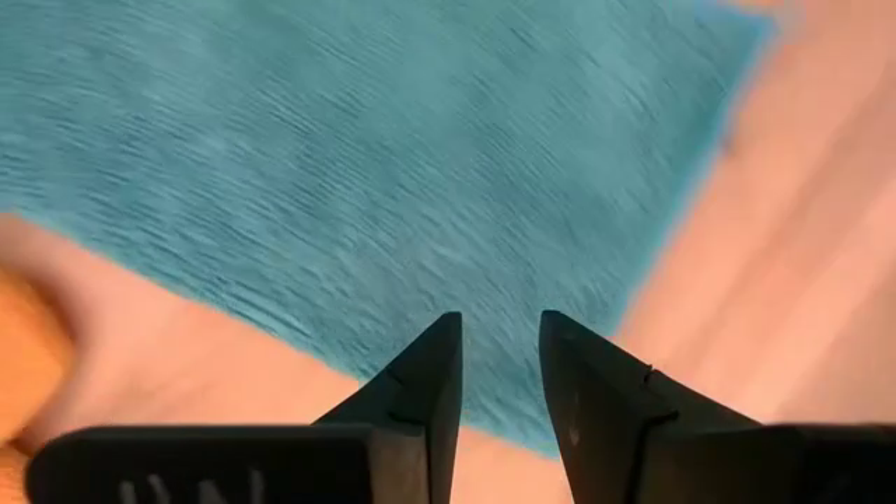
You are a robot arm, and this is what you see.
In the approach direction, what's the distance between the fingertips and the teal towel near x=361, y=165 (inches)? A rough figure will do. 2
need to line the fingers up with the teal towel, which way, left or right? left
